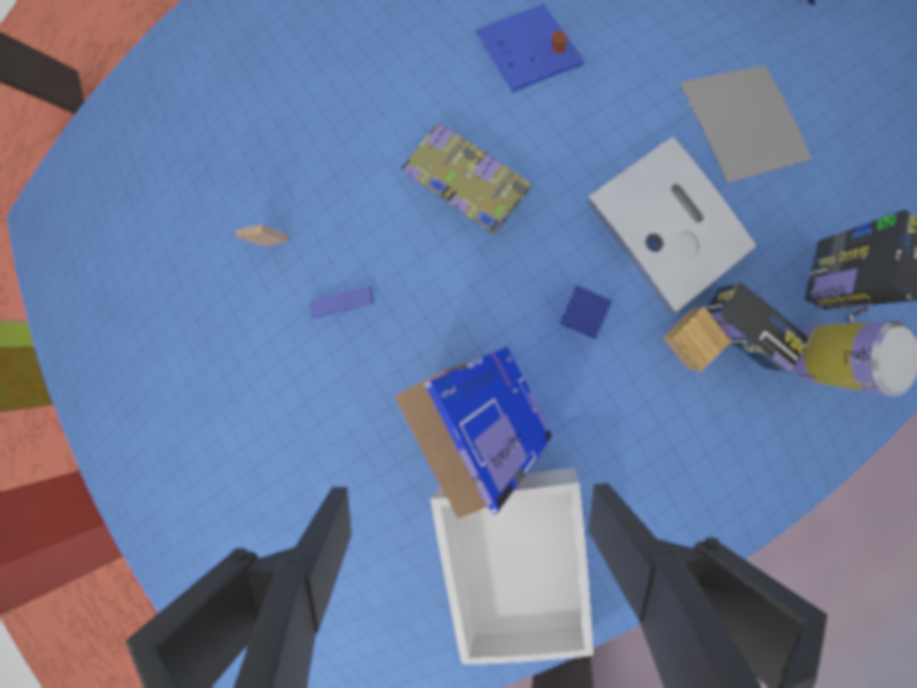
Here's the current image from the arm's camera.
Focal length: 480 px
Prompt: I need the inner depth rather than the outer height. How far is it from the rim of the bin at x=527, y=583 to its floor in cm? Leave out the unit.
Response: 4.0

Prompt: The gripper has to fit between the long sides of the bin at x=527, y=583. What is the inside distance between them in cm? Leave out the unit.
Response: 10.7

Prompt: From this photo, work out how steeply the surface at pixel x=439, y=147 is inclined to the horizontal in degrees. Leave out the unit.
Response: 0

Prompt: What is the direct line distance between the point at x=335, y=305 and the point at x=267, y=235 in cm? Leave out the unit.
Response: 9.3

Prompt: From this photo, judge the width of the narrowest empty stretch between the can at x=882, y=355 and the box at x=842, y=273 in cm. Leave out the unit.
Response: 1.8

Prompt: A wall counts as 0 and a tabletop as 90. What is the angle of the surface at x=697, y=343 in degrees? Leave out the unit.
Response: 90

